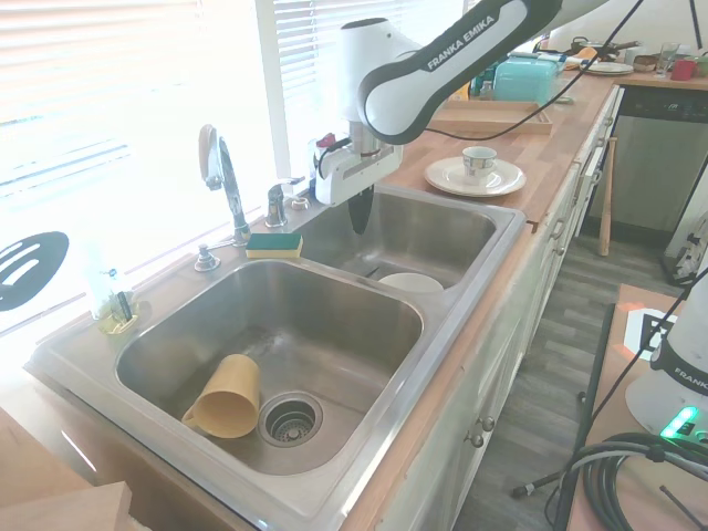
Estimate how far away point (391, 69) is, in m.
0.51
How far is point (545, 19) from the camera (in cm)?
44.6
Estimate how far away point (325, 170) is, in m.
0.66
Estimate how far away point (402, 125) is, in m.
0.53
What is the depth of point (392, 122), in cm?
53.2
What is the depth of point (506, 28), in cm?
45.6
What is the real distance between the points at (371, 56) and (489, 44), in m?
0.18
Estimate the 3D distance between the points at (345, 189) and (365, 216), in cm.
10.4
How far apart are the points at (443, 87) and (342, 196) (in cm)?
24.6
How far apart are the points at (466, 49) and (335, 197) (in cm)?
28.6
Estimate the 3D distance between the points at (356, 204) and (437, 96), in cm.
28.0
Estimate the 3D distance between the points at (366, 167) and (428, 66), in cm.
24.1
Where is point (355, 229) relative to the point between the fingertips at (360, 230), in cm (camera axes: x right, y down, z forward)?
-0.8, -0.2, -0.6
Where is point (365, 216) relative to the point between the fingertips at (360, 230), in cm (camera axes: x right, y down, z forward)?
1.0, -2.4, -2.6
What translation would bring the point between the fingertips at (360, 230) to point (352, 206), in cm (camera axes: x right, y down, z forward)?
-1.4, -4.0, -4.4
